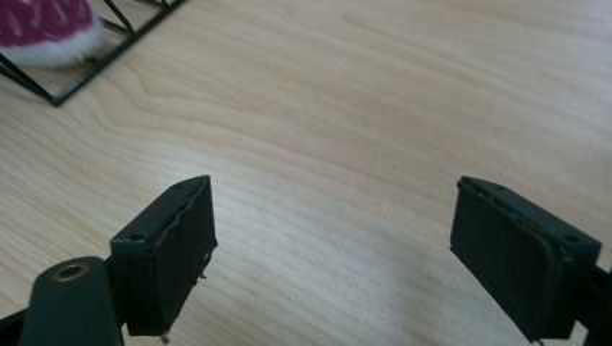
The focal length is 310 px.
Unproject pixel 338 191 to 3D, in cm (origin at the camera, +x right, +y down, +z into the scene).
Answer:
(1.5, 0.8, 14.2)

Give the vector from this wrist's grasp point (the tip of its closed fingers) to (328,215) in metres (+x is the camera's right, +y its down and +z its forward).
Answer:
(0.001, 0.012, 0.024)

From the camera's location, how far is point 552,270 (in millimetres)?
61

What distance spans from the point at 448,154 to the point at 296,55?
3.98 inches

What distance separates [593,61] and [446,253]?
0.461 feet

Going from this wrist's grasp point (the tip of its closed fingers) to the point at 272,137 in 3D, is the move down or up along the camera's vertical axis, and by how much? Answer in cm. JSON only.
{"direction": "up", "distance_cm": 2.4}

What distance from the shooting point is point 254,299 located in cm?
12.3

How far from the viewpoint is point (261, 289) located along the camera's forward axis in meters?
0.124

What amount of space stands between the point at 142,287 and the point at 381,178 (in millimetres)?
107

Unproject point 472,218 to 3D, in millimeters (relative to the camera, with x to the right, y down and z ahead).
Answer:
(46, 13, 86)

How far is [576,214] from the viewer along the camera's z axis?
130 mm

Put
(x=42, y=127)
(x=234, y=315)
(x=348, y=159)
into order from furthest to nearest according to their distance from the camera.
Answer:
(x=42, y=127), (x=348, y=159), (x=234, y=315)

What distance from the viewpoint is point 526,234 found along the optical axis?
0.221 ft

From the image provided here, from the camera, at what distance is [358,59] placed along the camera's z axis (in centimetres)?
17.9

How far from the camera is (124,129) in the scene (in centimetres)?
16.6

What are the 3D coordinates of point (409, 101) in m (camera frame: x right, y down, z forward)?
(0.054, -0.037, 0.162)

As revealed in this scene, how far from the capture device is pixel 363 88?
0.552 ft

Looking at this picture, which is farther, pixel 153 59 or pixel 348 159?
pixel 153 59

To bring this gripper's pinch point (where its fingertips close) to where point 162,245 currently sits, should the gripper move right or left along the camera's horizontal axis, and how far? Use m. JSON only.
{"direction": "left", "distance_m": 0.038}

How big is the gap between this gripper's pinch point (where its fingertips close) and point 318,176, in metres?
0.034

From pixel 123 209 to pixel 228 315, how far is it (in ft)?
0.230

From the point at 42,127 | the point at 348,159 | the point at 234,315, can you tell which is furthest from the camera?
the point at 42,127

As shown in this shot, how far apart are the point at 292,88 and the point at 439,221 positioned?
10.0cm

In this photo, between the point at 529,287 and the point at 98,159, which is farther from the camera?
the point at 98,159

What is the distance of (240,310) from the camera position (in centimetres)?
12.1

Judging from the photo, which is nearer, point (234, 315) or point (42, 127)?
point (234, 315)

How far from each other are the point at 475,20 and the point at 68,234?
0.246 meters
